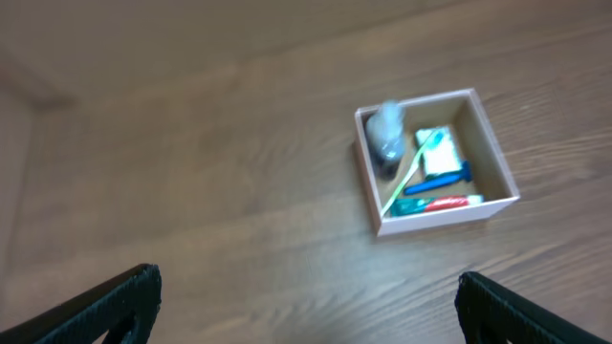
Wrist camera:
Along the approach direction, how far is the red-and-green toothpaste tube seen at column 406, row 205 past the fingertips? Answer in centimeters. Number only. 34.6
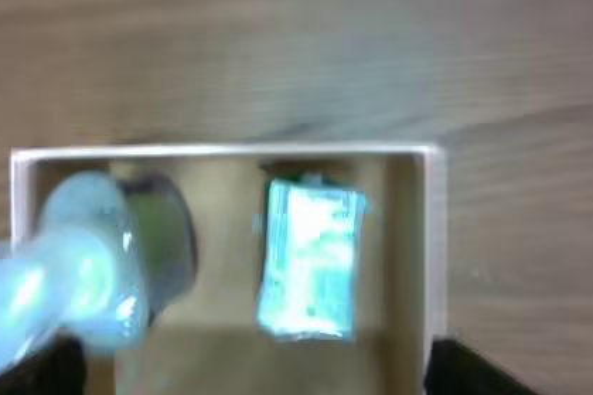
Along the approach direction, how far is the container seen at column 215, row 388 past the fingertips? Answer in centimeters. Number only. 15.3
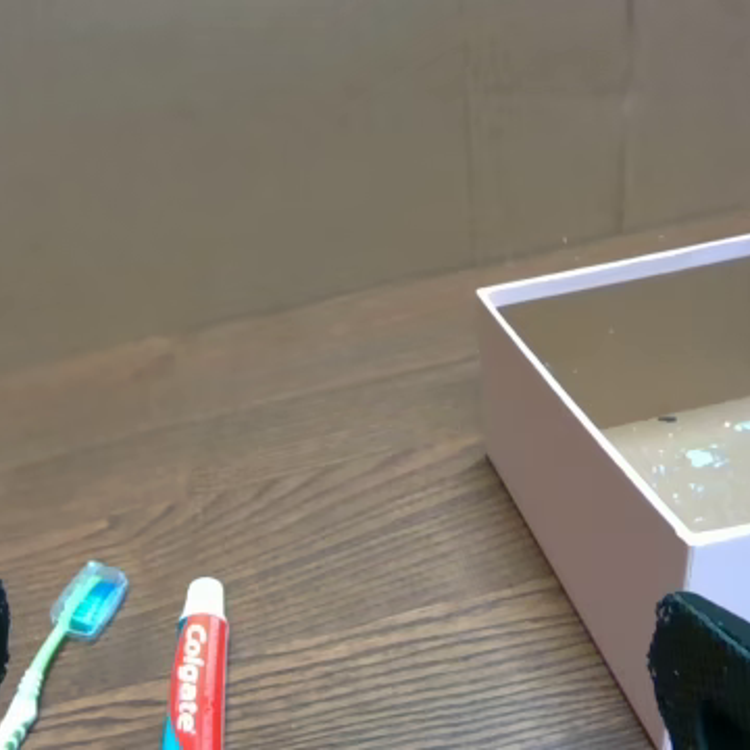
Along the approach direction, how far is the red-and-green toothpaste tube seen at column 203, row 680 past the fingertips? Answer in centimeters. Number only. 11.8
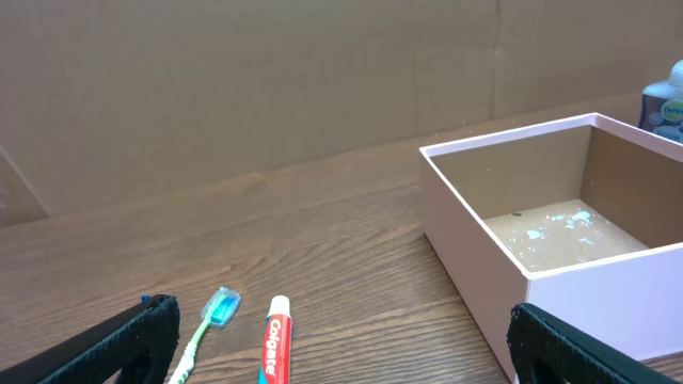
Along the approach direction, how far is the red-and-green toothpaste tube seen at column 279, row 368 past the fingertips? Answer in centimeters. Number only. 10.2
